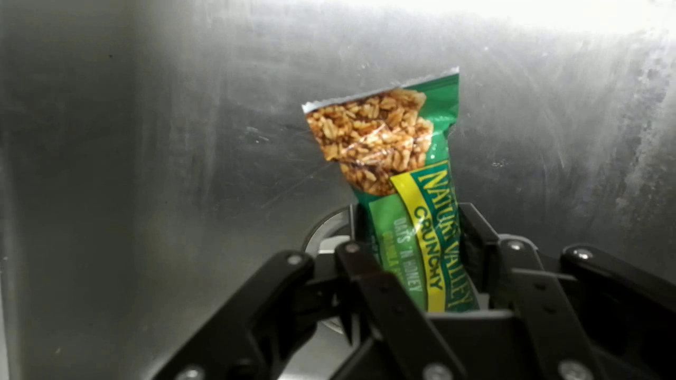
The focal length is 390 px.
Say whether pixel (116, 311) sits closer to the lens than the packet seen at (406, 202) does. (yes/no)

no

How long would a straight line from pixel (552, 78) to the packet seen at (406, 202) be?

17.3 centimeters

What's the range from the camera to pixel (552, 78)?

25.5 centimeters

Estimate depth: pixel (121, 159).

24.7 centimeters

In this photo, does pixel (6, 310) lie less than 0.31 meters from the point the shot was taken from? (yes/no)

yes

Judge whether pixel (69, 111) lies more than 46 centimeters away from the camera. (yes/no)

no

